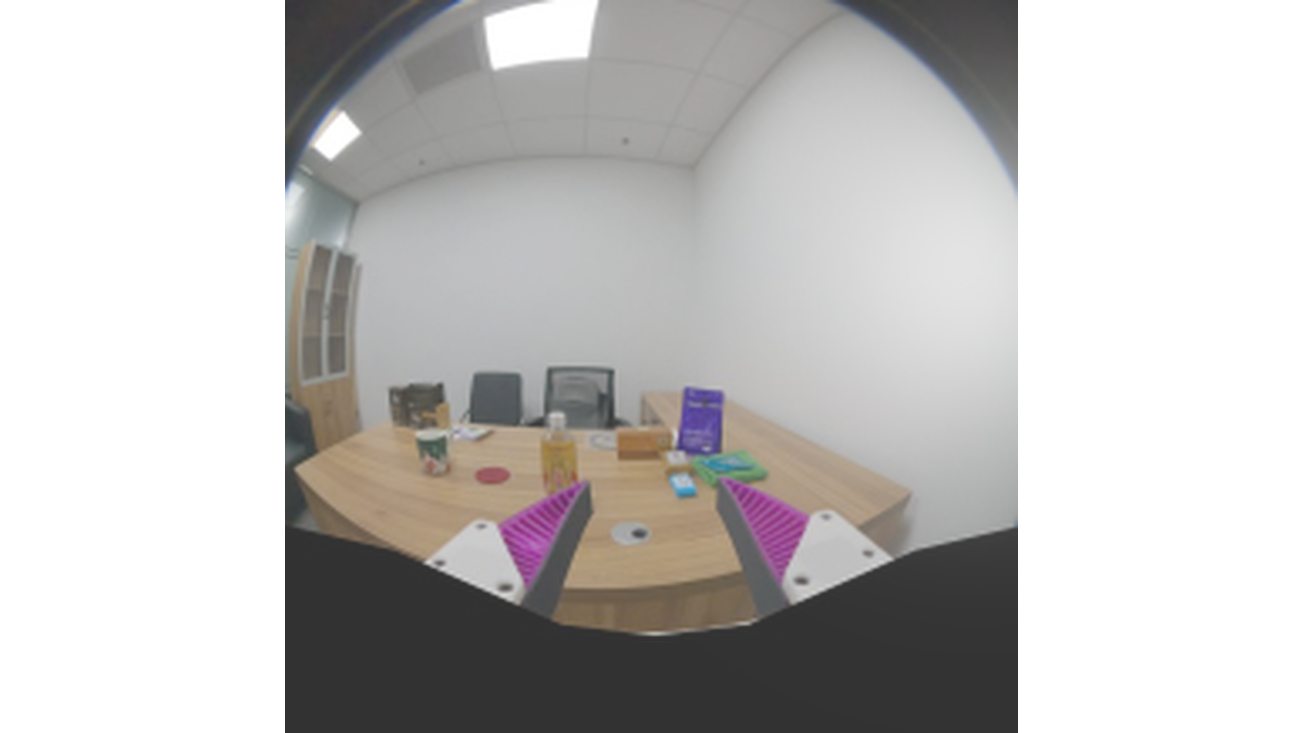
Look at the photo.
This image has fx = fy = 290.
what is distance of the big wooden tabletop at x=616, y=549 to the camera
39.1 cm.
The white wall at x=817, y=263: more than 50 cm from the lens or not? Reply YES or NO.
YES.
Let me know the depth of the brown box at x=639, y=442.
77.1 cm.
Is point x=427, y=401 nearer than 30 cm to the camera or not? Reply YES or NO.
NO.
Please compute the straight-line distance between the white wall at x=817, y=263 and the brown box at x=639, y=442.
85.6 cm.
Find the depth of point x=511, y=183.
175.8 cm.
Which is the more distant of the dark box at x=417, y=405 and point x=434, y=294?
Point x=434, y=294.
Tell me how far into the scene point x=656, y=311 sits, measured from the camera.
209.8 cm.
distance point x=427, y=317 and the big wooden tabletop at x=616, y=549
218.9 cm.
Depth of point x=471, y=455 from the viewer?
67.3 cm.
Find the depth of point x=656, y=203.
203.3 cm.
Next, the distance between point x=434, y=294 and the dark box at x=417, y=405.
142.2 cm.
